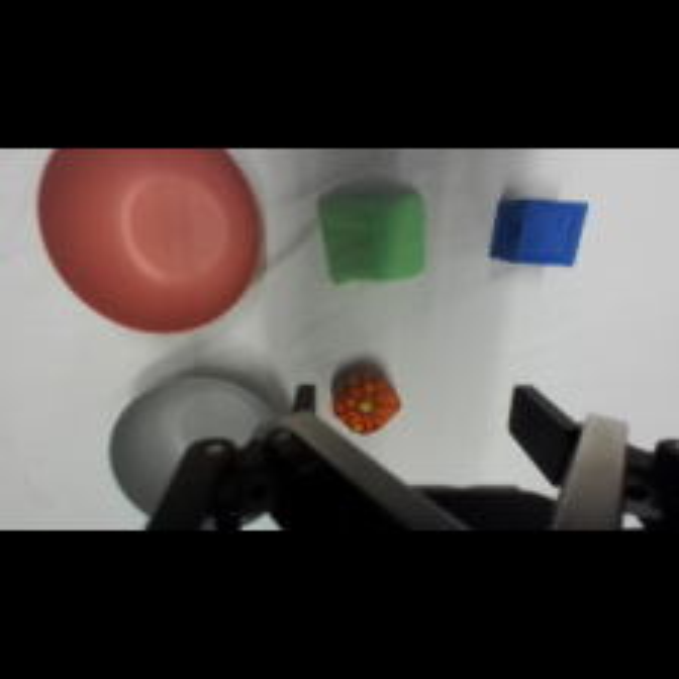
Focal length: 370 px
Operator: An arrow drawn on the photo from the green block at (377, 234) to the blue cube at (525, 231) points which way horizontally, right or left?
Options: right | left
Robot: right
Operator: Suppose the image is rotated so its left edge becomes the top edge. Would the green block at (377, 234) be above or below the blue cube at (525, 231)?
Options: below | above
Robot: above
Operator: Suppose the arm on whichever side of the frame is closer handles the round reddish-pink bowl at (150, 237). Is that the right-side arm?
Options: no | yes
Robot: no
